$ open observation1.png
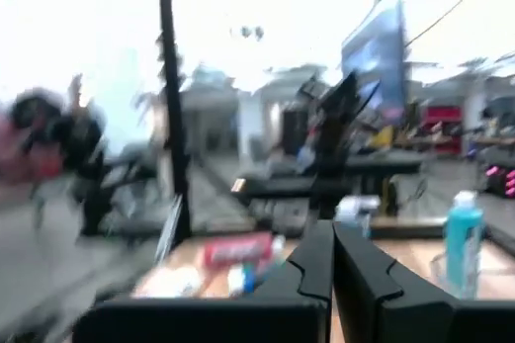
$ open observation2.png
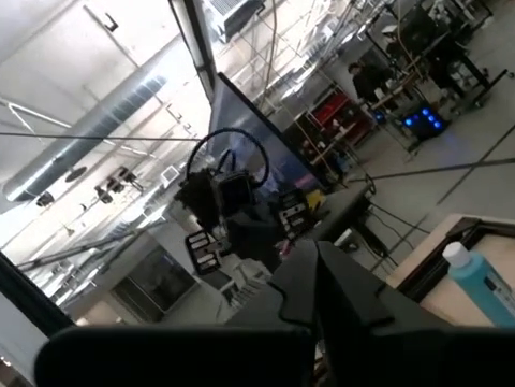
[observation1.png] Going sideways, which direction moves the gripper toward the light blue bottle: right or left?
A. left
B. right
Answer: B
